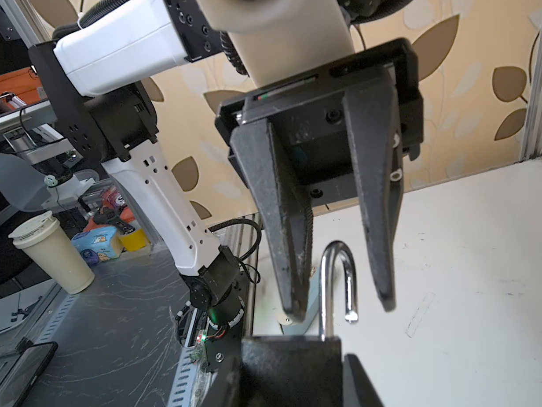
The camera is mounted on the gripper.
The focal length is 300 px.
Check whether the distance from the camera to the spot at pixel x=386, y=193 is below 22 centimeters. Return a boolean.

True

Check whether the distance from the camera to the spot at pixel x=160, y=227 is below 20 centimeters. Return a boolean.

False

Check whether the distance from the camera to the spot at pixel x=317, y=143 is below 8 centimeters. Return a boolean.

False

